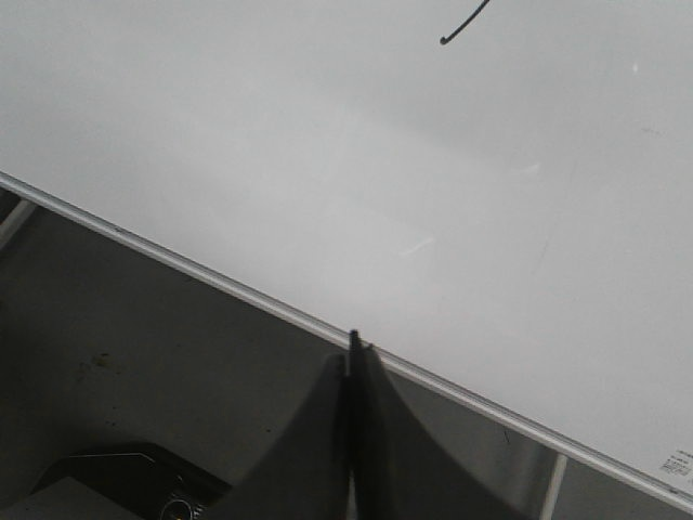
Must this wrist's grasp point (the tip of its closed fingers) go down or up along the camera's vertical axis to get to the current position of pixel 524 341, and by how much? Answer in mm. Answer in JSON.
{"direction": "down", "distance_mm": 39}

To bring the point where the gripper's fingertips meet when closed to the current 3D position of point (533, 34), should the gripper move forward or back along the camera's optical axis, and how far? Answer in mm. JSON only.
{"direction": "forward", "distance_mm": 188}

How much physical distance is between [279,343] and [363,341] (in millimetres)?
736

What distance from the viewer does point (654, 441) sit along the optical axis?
0.41 meters

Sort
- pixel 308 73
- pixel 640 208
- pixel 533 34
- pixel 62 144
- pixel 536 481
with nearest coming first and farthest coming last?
pixel 533 34
pixel 640 208
pixel 308 73
pixel 62 144
pixel 536 481

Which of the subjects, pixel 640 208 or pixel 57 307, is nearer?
pixel 640 208

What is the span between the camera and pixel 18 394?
1113 mm

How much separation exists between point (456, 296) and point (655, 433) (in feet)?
0.58

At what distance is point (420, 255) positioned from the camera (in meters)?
0.40

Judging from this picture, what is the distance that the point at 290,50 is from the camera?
0.36 meters

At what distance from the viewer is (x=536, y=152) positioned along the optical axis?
33.6 centimetres

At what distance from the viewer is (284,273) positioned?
1.516 feet

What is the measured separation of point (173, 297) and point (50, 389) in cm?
30.4

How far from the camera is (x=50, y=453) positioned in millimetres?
1064

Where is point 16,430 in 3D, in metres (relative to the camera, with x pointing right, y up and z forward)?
(-0.656, -0.367, 1.080)

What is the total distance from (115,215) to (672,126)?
449 millimetres

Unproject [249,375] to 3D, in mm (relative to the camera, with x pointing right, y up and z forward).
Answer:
(-201, -273, 1145)

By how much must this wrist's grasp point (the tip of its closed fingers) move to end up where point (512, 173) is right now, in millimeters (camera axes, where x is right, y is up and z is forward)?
(107, 80, 232)

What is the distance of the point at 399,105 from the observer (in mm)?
354

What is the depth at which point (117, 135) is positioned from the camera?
45.8 centimetres

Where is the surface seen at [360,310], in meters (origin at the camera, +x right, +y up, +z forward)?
(0.014, -0.053, 0.451)

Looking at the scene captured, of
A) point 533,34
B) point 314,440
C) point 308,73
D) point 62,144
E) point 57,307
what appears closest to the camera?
point 314,440

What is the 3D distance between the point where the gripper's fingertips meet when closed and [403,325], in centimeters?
33.0

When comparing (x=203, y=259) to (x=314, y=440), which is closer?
(x=314, y=440)

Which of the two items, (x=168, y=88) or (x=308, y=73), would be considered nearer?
(x=308, y=73)

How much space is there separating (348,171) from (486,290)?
136mm

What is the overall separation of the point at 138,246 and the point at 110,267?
2.683ft
